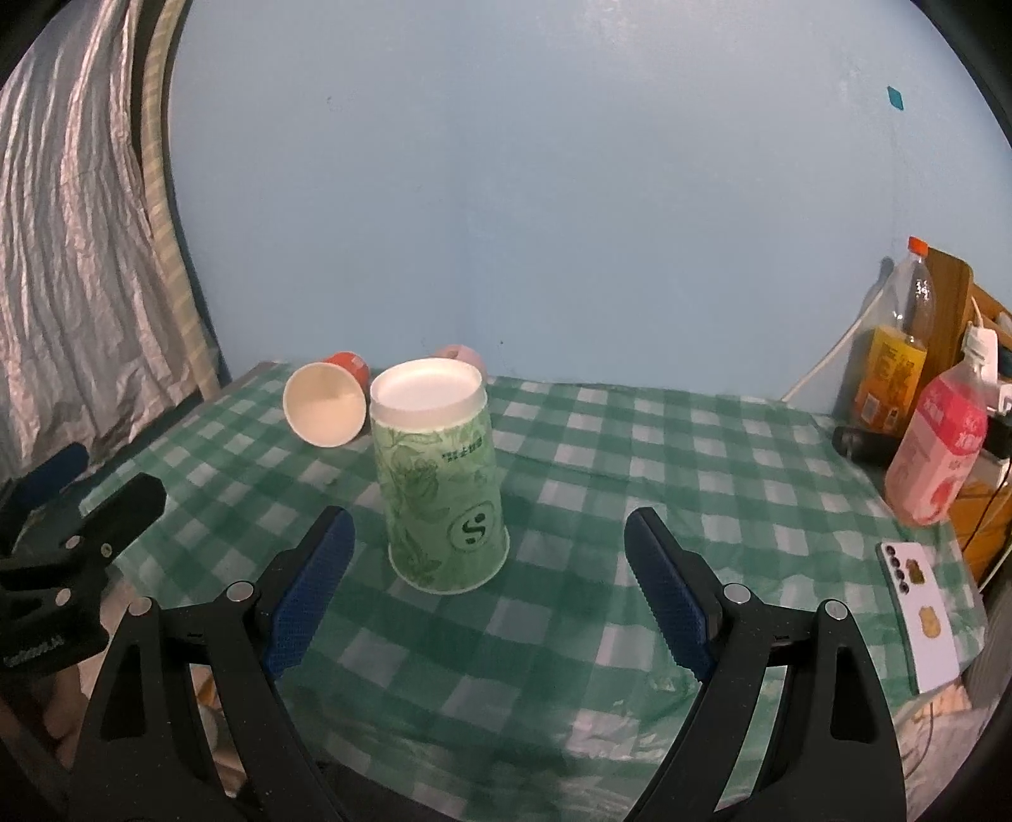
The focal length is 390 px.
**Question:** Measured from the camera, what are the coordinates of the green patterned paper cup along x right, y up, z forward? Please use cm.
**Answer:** (-2.4, -3.9, 19.6)

